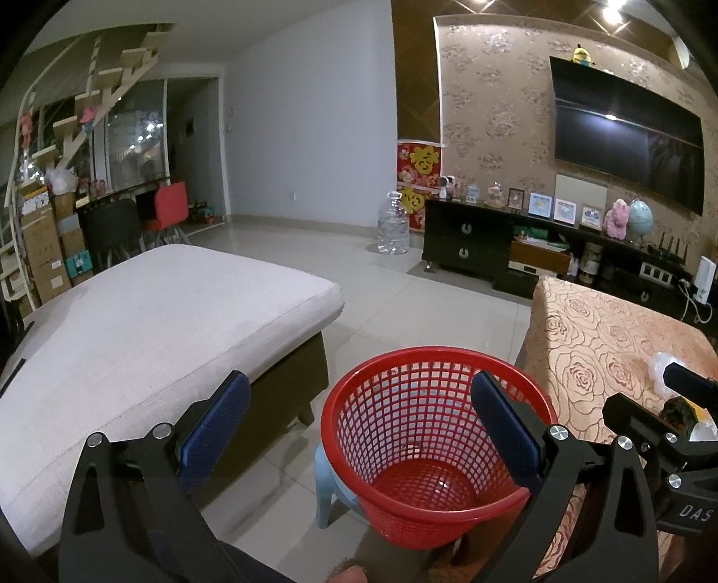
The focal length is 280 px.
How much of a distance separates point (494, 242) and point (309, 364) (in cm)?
121.7

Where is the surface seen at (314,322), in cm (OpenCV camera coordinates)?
(-8.1, 4.3, 50.0)

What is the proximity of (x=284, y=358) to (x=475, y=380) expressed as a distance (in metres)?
0.434

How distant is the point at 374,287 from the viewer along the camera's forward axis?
1.487 metres

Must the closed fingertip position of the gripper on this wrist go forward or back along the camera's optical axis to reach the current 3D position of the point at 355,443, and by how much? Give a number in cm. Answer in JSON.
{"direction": "forward", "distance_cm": 14.0}

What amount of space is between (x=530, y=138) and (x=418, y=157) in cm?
80.3

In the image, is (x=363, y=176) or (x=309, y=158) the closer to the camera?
(x=363, y=176)

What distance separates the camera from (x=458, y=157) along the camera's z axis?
5.314ft

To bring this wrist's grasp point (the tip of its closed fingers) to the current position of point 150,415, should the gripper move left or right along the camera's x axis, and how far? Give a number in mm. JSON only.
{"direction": "left", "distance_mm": 257}

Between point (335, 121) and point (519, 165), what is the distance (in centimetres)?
149.2

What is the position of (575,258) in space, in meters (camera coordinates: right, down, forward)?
(1.264, -0.236, 1.245)

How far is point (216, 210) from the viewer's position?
338.2 cm

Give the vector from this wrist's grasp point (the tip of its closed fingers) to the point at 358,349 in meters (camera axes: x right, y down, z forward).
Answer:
(-0.001, 0.155, 0.905)

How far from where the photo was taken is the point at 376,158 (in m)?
1.953

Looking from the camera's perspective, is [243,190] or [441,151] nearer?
[441,151]

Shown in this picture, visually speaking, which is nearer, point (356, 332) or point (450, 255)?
point (356, 332)

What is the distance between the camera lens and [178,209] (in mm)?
1810

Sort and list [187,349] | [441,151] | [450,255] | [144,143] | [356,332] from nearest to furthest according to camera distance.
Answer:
[187,349], [356,332], [450,255], [441,151], [144,143]

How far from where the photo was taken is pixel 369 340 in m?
1.084

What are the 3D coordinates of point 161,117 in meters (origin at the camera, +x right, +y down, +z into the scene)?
(-2.299, -2.113, 2.086)

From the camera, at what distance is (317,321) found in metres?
0.508

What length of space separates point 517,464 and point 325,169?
251.3 centimetres

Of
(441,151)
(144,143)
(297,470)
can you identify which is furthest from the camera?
(144,143)

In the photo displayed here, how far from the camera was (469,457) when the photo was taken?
0.300 m

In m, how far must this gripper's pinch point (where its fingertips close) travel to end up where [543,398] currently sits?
0.198

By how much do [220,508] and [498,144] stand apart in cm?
217.0

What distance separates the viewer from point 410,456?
0.345m
